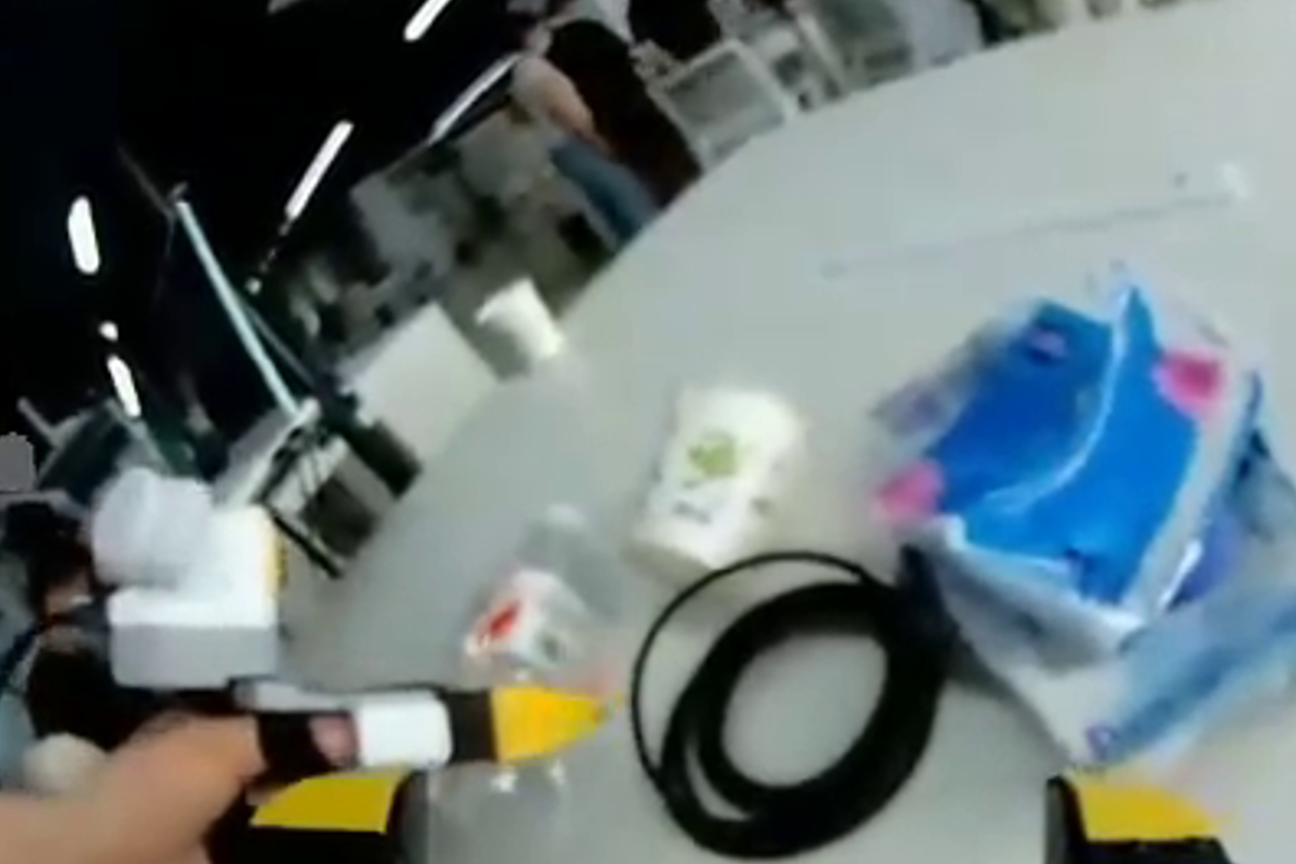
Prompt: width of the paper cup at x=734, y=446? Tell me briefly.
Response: It measures about 51 mm.

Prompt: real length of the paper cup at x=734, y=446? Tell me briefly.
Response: 85 mm.

